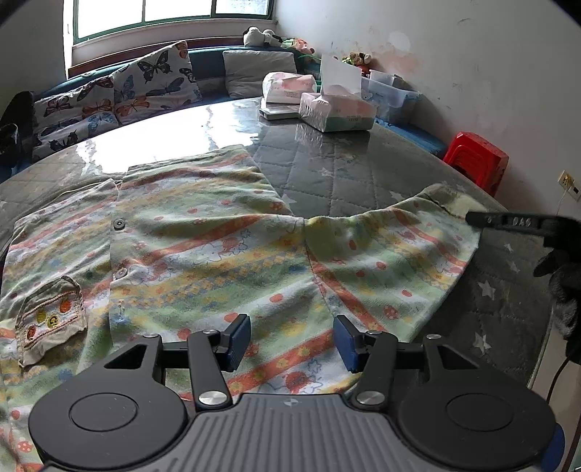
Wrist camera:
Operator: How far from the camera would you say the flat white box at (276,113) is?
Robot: 17.9 inches
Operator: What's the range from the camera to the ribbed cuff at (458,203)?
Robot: 12.4 inches
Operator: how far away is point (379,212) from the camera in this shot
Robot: 10.7 inches
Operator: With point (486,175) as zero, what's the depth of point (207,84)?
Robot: 21.8 inches
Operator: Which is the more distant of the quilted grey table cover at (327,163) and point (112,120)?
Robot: point (112,120)
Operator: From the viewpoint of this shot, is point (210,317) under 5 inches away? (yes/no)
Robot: no
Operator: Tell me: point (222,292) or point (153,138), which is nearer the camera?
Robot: point (222,292)
